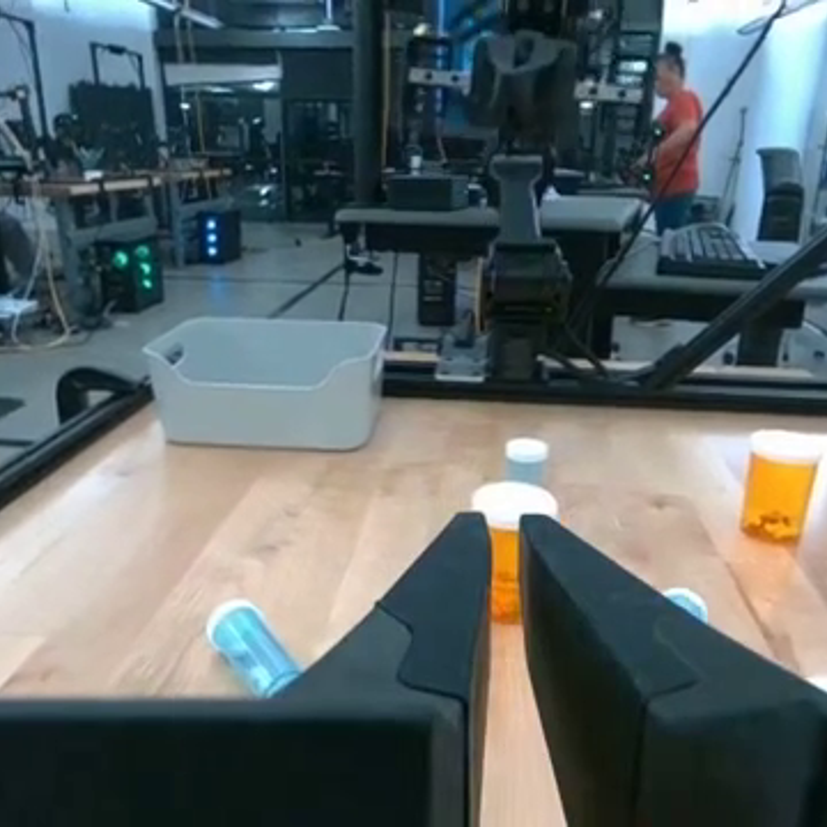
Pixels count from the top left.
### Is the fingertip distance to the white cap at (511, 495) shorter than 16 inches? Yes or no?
yes

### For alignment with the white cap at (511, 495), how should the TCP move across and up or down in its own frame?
right 1.1 inches and down 4.7 inches

